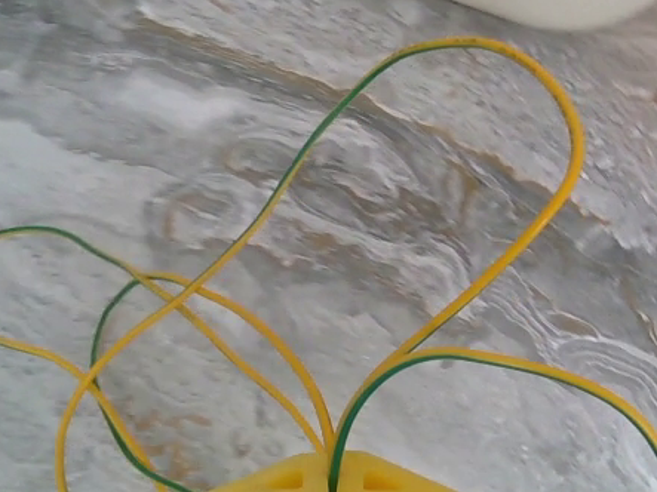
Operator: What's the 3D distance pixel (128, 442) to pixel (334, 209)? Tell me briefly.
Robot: Just about 8.8 cm.
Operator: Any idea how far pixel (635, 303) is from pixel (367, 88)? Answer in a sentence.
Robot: It comes to 10.8 cm.
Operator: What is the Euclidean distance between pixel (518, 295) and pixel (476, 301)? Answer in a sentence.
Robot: I'd say 1.3 cm.
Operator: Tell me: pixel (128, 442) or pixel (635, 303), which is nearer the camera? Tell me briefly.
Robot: Pixel (128, 442).
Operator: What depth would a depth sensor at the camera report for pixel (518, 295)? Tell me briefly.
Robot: Depth: 17.8 cm.
